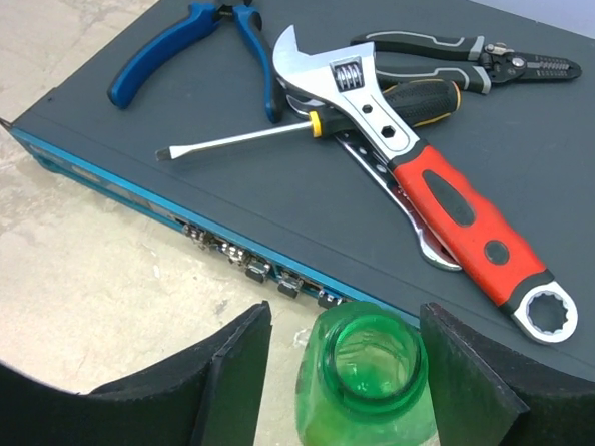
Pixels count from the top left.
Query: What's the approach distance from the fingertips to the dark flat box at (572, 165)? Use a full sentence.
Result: Moving straight along its axis, the tool tip reaches the level of the dark flat box at (572, 165) after 0.150m.
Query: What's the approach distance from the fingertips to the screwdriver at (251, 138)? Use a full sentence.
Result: Moving straight along its axis, the tool tip reaches the level of the screwdriver at (251, 138) after 0.154m.
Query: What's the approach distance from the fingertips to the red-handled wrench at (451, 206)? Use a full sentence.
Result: Moving straight along its axis, the tool tip reaches the level of the red-handled wrench at (451, 206) after 0.098m.
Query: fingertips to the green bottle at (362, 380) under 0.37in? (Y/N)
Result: N
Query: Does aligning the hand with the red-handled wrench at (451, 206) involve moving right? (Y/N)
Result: Y
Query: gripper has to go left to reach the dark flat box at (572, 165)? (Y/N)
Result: N
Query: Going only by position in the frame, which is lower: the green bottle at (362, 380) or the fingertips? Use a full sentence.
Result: In the frame, the green bottle at (362, 380) appears lower than the fingertips.
